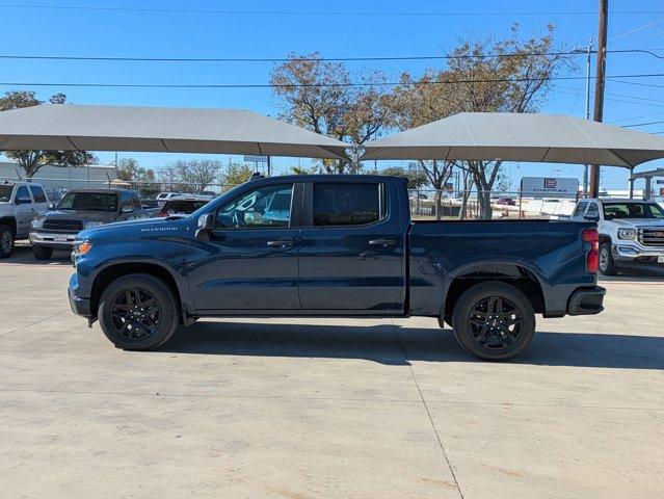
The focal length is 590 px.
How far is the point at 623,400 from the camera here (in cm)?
540

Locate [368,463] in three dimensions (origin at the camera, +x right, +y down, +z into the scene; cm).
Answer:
(25, 144, 396)

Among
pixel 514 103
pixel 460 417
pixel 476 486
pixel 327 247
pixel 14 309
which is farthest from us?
pixel 514 103

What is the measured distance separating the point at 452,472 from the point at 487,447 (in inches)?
20.7

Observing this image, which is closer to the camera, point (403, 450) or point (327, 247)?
point (403, 450)

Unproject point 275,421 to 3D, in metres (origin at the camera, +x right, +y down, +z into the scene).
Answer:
(-0.45, 1.37, 4.68)

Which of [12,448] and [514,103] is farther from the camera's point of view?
[514,103]

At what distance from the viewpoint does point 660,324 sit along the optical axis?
8.97 m

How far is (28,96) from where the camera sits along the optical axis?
40312mm

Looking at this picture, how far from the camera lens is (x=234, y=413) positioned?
4.84m

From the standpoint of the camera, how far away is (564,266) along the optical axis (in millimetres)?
6359

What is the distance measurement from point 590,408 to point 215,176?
44585mm

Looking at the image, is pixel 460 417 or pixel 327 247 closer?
pixel 460 417

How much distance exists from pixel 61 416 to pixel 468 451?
3182 mm

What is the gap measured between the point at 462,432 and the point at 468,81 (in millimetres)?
27612

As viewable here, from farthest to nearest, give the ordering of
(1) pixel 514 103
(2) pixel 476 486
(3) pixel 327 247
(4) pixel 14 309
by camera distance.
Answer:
(1) pixel 514 103
(4) pixel 14 309
(3) pixel 327 247
(2) pixel 476 486

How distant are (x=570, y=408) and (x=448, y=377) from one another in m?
1.21

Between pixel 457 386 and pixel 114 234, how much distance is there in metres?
3.99

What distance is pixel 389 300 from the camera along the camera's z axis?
21.0 feet

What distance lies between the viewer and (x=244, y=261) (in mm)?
6383

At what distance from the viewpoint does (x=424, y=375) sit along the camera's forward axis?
235 inches

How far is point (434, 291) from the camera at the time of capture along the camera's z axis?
20.9 feet

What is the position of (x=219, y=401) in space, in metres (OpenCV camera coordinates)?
(-0.98, 1.32, 5.11)
